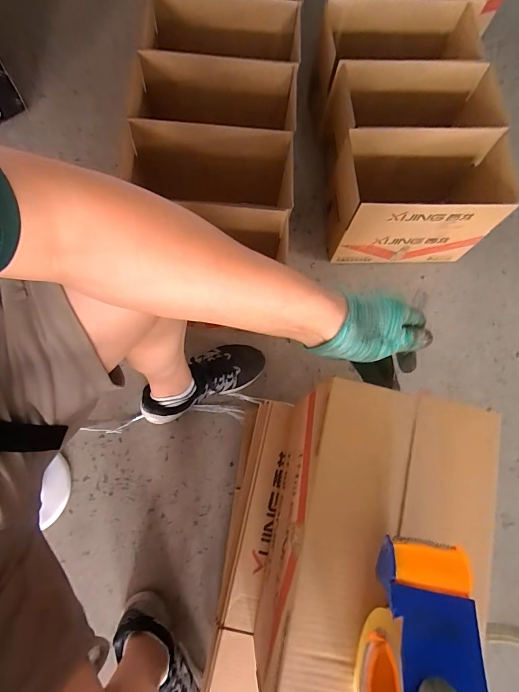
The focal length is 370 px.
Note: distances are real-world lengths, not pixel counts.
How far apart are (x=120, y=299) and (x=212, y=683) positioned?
0.549 metres

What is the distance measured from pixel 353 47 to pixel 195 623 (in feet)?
4.586

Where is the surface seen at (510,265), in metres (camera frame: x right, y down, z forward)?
(0.646, -0.199, 1.000)

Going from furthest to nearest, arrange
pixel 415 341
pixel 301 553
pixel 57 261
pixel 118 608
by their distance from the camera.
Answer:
pixel 118 608
pixel 415 341
pixel 301 553
pixel 57 261

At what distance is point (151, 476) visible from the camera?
0.766 metres

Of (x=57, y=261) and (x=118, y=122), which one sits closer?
(x=57, y=261)

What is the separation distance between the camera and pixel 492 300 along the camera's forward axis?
0.961m

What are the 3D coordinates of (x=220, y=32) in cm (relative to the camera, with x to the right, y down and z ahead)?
(-9.5, -73.0, 94.4)

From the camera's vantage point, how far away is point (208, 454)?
79.7cm

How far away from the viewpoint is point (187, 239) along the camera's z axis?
12.16 inches

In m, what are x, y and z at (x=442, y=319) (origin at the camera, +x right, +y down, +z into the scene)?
(0.450, -0.056, 0.938)

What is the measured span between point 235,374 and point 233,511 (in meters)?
0.296

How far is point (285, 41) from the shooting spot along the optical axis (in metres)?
0.990

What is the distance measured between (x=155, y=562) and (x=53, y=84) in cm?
128.4

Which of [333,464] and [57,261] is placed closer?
[57,261]

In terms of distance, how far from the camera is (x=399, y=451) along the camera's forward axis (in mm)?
353

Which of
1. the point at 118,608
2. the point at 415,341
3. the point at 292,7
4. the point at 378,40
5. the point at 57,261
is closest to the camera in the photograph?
the point at 57,261

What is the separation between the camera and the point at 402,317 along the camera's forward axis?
14.82 inches

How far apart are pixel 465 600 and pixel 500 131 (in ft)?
3.091

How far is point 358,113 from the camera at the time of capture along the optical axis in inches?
38.24

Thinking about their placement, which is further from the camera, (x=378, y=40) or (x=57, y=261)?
(x=378, y=40)

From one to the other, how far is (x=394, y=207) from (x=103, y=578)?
949 mm

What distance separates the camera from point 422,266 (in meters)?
0.982
